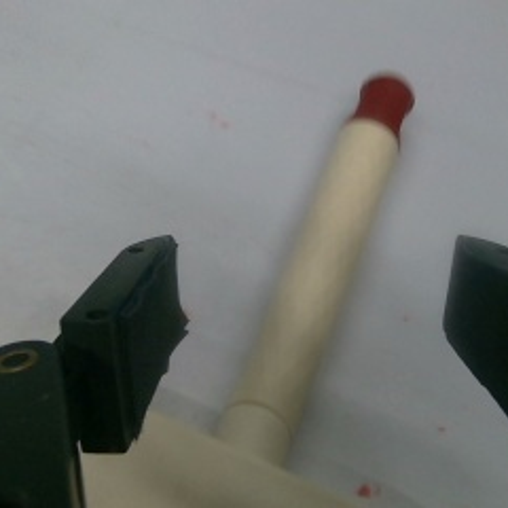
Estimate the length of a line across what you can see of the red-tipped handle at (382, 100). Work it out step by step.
True size ~ 2.2 cm
Endpoints: (360, 92), (409, 111)
Size in pixels = sqrt((409 - 360)**2 + (111 - 92)**2) = 53 px
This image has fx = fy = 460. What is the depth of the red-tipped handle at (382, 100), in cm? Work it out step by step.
Depth = focal length * true size / size in pixels = 460 * 2.2 / 53 = 19.1 cm
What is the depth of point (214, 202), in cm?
17.2
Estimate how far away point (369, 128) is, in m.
0.18
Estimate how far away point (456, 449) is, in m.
0.14
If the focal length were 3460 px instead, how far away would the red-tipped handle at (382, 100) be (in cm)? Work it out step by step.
Depth = focal length * true size / size in pixels = 3460 * 2.2 / 53 = 143.6 cm
